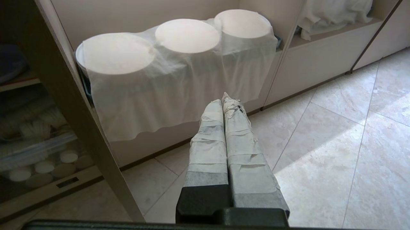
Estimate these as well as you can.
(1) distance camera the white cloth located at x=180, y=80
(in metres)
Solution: The white cloth located at x=180, y=80 sits about 0.741 metres away.
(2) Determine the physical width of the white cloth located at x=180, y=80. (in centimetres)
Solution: About 44.3 centimetres, judging by the image.
